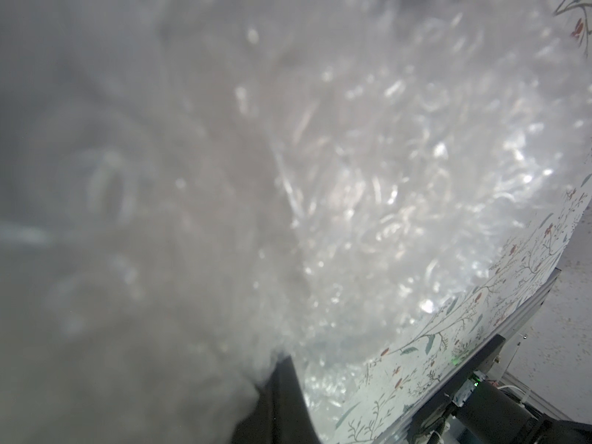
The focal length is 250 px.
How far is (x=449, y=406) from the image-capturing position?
32.4 centimetres

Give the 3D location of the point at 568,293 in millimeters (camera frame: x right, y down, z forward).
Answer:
(501, 124, 493)

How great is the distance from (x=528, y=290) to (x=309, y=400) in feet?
1.36

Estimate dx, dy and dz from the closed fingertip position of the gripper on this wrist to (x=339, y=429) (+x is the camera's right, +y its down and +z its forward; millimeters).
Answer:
(37, 96, 93)

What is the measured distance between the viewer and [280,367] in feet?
0.26

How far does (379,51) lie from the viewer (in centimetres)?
5.9

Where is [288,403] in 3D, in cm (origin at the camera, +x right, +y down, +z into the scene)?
(-0.2, 4.5, 6.6)

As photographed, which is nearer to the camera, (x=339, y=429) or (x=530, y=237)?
(x=339, y=429)

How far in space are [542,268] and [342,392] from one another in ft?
1.27

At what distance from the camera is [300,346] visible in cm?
10.0

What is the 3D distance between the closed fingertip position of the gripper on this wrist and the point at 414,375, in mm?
205

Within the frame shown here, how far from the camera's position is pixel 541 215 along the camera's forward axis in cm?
24.3

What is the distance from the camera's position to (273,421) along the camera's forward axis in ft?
0.22

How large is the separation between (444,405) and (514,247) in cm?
19.9

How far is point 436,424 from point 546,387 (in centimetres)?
45.7

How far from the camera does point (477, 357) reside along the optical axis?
1.126 ft

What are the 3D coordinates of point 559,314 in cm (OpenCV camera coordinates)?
(50.7, 16.7, 51.4)

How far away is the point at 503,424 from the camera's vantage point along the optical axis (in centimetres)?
31.8

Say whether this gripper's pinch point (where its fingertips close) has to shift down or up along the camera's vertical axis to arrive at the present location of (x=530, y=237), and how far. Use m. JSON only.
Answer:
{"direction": "up", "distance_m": 0.035}

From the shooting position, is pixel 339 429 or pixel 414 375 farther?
pixel 414 375

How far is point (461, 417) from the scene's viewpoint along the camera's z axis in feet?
1.09

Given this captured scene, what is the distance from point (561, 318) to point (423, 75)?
688mm

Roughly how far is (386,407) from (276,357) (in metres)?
0.21
